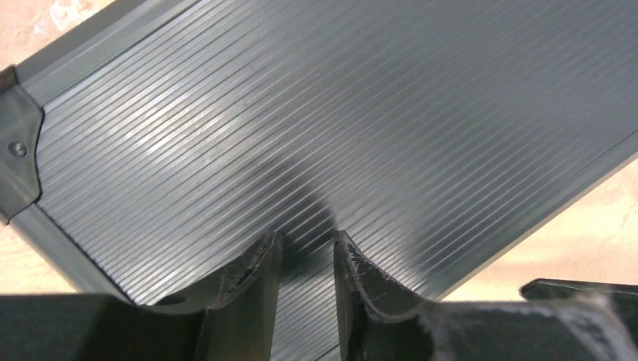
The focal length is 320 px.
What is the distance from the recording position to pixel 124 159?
13.6 centimetres

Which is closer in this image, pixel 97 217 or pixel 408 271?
pixel 97 217

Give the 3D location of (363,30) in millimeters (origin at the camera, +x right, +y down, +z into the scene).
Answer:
(18, -67, 142)

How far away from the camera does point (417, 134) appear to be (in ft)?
0.504

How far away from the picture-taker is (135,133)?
0.134 metres

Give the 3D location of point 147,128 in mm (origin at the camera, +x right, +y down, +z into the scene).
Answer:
(-75, -23, 136)

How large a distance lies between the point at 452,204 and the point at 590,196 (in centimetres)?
21.9

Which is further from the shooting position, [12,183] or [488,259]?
[488,259]

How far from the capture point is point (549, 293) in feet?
0.499

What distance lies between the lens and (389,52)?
14.5 centimetres

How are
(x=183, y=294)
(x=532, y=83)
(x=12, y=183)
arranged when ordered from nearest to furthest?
1. (x=183, y=294)
2. (x=12, y=183)
3. (x=532, y=83)

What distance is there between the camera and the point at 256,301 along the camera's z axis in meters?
0.084

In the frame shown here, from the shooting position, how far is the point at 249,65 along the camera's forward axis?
5.41 inches

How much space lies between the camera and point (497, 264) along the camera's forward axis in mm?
288

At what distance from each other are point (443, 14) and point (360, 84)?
0.162ft

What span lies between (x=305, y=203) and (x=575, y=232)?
282mm

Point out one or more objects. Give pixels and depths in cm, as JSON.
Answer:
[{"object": "corner cap", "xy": [16, 150], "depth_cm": 12.8}]
